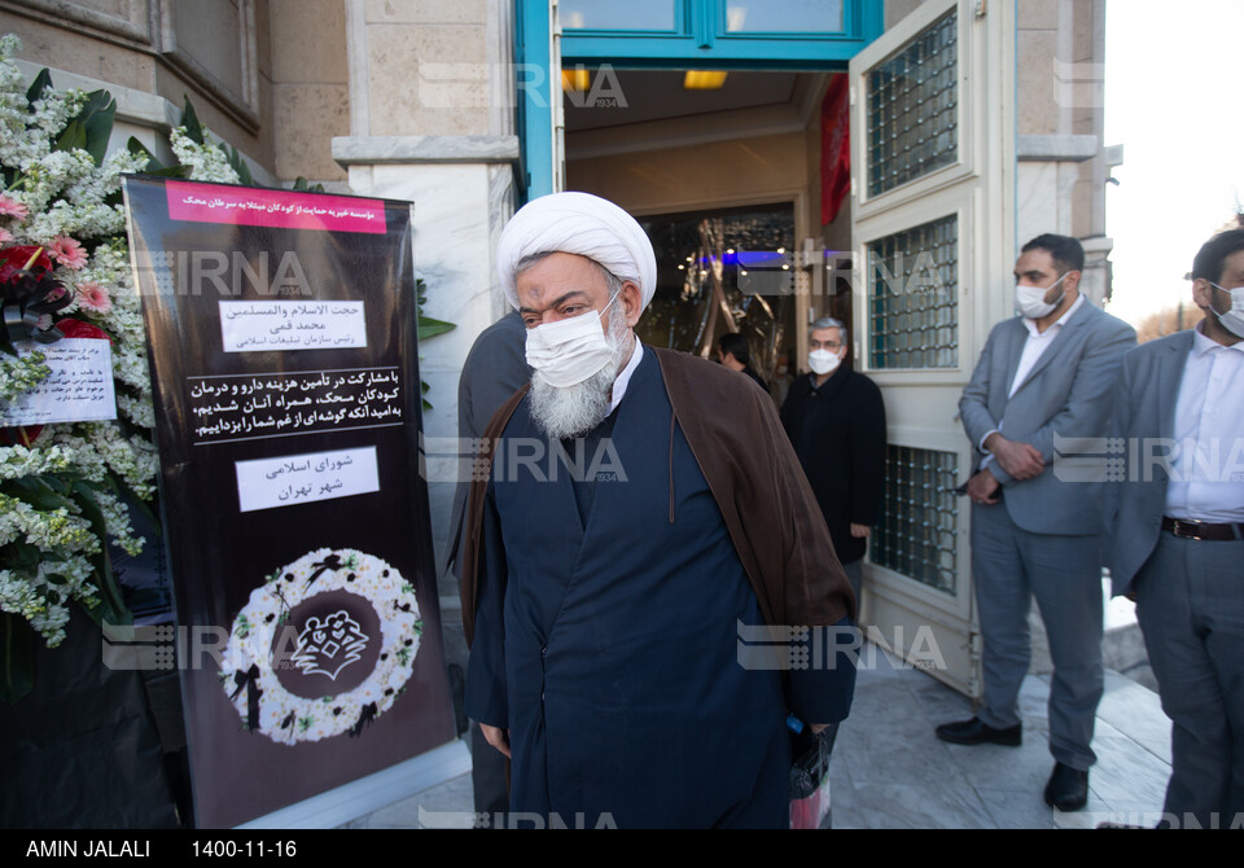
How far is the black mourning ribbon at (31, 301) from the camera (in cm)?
194.4
